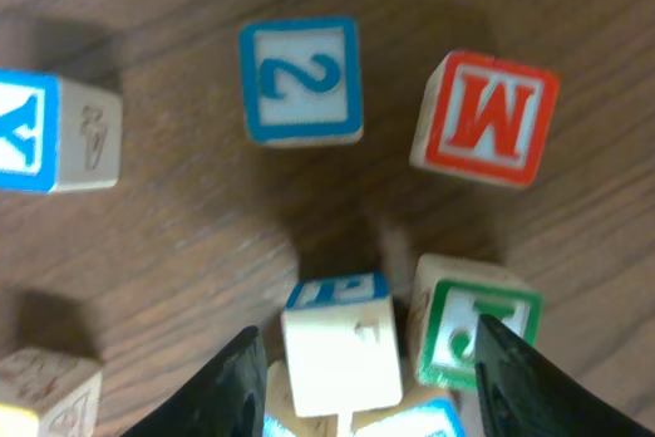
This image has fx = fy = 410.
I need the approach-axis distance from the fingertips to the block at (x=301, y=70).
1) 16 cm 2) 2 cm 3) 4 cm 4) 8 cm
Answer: 3
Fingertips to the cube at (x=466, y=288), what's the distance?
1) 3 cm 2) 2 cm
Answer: 1
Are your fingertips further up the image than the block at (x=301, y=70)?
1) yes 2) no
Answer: 2
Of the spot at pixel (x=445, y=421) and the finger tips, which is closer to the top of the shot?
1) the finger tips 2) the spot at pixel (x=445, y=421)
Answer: 1
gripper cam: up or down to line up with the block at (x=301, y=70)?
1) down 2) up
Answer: 2
